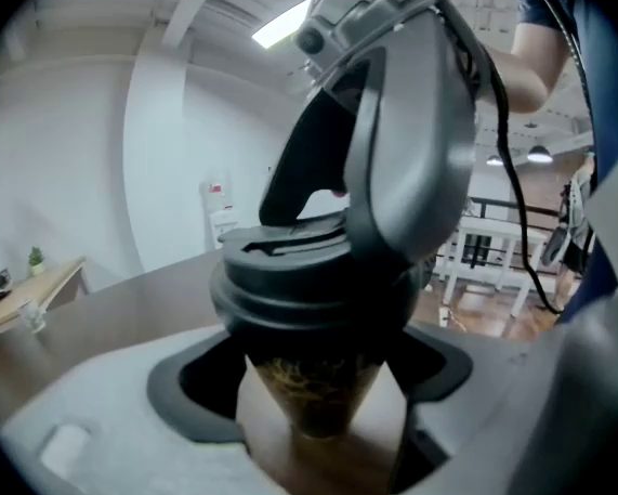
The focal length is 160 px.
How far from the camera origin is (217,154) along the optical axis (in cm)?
148.5

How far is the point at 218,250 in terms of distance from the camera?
0.651 meters

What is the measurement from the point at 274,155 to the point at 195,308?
2.296 metres

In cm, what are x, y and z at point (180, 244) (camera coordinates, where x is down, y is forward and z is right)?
(-2.2, 127.2, -118.9)

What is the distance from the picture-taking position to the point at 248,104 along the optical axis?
1558 mm

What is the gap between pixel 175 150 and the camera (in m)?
1.038

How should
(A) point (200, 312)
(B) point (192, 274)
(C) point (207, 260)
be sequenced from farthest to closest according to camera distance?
(C) point (207, 260), (B) point (192, 274), (A) point (200, 312)

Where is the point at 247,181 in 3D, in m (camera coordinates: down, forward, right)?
(-0.821, 1.861, -0.768)

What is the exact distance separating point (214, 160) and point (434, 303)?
205.5 centimetres

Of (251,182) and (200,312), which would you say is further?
(251,182)

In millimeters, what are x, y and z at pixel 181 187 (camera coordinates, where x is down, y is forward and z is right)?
(-524, 1175, -1138)

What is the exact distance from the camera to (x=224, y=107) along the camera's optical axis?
1364 mm

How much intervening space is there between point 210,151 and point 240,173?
440 millimetres

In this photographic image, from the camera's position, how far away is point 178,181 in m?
1.143

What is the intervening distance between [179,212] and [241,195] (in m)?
0.792

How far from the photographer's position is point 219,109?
132.9cm

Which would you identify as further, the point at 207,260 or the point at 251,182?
the point at 251,182

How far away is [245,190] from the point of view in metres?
1.863

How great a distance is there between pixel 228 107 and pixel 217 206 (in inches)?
47.37

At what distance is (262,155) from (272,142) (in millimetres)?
267

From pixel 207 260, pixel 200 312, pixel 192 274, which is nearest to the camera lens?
pixel 200 312

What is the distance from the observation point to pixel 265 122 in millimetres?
1823

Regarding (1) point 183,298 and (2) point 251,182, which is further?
(2) point 251,182
